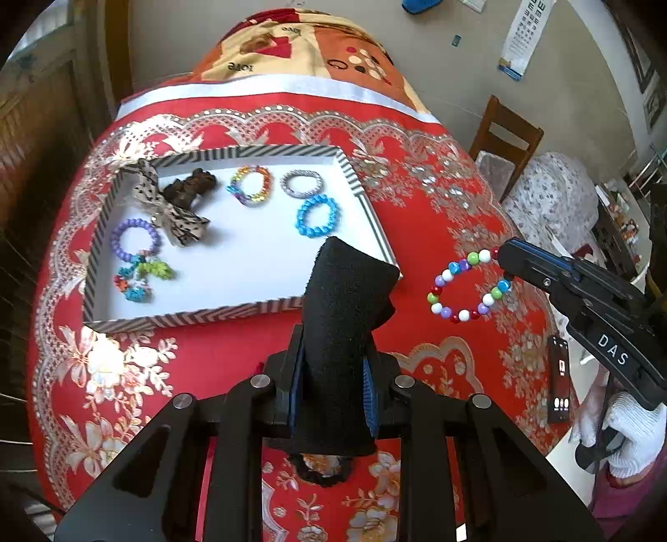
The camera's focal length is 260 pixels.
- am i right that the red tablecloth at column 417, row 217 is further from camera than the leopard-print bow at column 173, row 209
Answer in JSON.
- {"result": true}
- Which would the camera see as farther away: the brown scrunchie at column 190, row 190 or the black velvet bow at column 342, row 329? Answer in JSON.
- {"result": "brown scrunchie"}
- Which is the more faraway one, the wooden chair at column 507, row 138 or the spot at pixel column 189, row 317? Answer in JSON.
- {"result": "wooden chair at column 507, row 138"}
